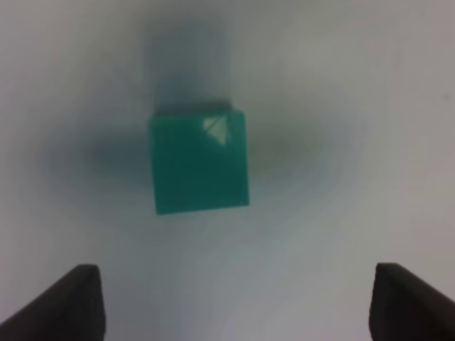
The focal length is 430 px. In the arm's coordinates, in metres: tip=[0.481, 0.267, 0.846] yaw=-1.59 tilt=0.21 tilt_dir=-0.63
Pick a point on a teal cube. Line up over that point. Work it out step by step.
Teal cube: pixel (199, 161)
Where the gripper would land: (222, 215)
Error right in the picture ≈ -0.008 m
Error up in the picture ≈ 0.023 m
Picture right, in the arm's axes = (cos(yaw), sin(yaw)) = (cos(-1.59), sin(-1.59)) = (-0.019, -1.000)
Picture up, in the arm's axes = (-sin(yaw), cos(yaw)) = (1.000, -0.019)
Move = error right × picture right + error up × picture up = -0.008 × (-0.019, -1.000) + 0.023 × (1.000, -0.019) = (0.023, 0.008) m
Target = tip + move = (0.481, 0.267) + (0.023, 0.008) = (0.504, 0.275) m
Distance to move = √(0.023² + 0.008²) = 0.024 m
Lined up before the move (within 0.02 m)? 0.024 ≥ 0.02, so no
